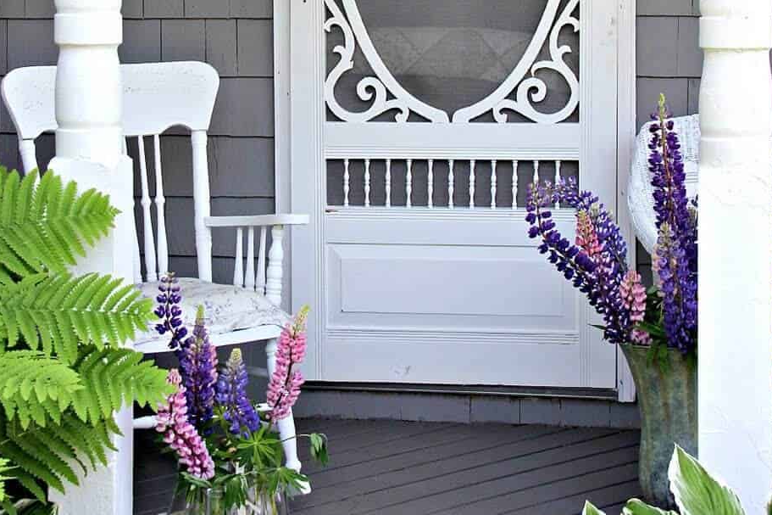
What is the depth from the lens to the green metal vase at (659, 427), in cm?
279.5
